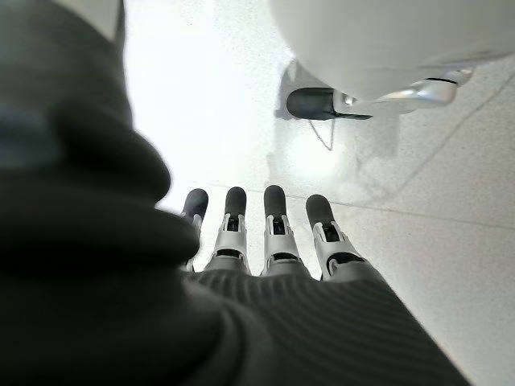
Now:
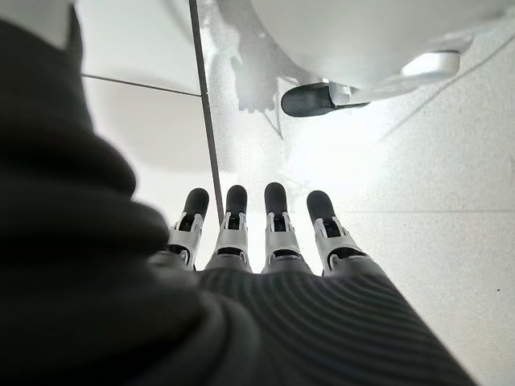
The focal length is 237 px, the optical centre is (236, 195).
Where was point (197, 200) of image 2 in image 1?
on the gripper
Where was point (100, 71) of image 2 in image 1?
out of view
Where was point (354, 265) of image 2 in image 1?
on the gripper
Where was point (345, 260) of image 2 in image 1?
on the gripper
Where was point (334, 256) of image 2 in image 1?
on the gripper
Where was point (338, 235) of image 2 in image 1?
on the gripper
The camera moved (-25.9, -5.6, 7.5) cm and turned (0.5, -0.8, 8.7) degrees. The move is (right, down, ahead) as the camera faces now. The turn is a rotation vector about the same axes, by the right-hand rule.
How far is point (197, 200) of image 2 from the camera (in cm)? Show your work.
In image 1: it moves with the camera, so can't triangulate
Depth by eye ≈ 12.8 cm
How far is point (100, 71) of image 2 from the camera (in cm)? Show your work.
In image 1: out of view, so can't triangulate
Depth by eye ≈ 24.6 cm
